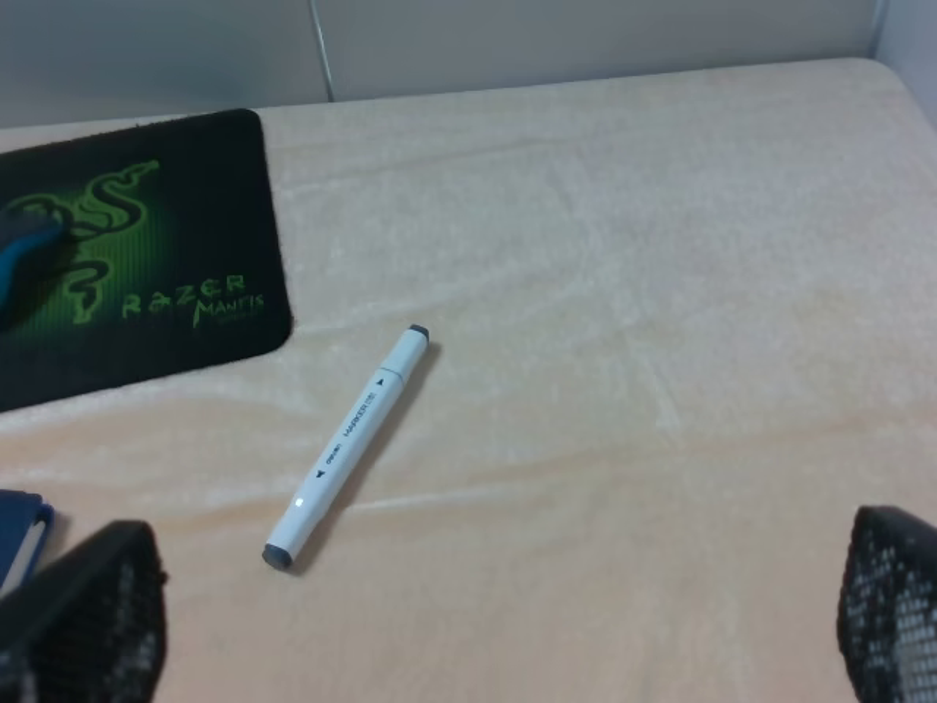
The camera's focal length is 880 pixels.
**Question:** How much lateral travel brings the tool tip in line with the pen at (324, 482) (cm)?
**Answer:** 6.9 cm to the left, approximately.

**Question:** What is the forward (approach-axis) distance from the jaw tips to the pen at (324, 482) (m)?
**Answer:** Looks like 0.259 m.

